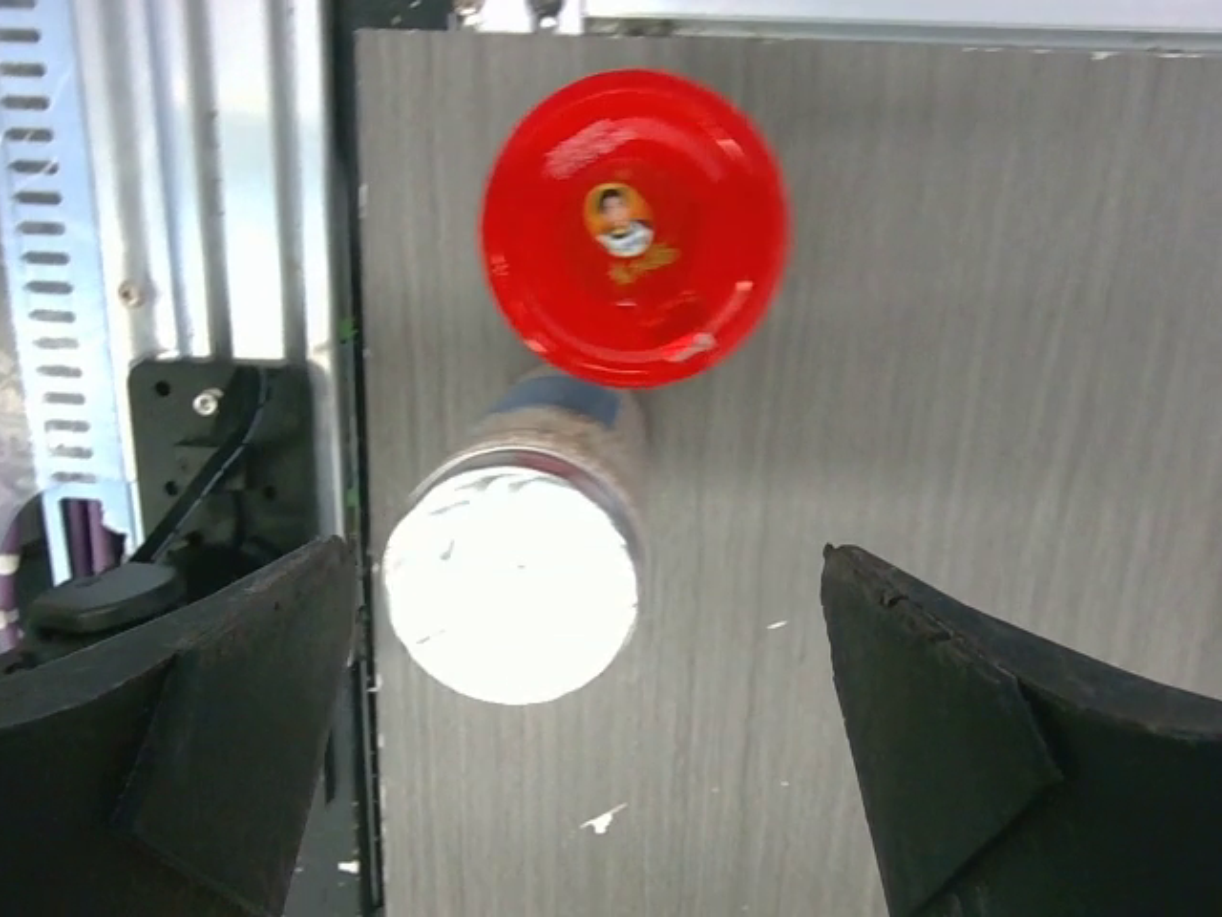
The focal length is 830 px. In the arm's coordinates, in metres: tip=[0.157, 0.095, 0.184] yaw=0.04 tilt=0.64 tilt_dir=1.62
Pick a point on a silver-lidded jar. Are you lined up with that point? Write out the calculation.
Silver-lidded jar: at (512, 558)
Going straight down, the gripper lands at: (588, 520)
Gap right in the image ≈ -0.016 m
Gap up in the image ≈ -0.009 m
Image right, in the arm's axes = (cos(yaw), sin(yaw)) = (cos(0.04), sin(0.04)) = (0.999, 0.040)
Image up, in the arm's axes = (-sin(yaw), cos(yaw)) = (-0.040, 0.999)
Move = gap right × image right + gap up × image up = -0.016 × (0.999, 0.040) + (-0.009) × (-0.040, 0.999) = (-0.016, -0.010) m
Goal = tip + move = (0.157, 0.095) + (-0.016, -0.010) = (0.141, 0.085) m
Length of the move = √((-0.016)² + (-0.010)²) = 0.019 m
Lined up (within 0.02 m)? 0.019 < 0.02, so yes
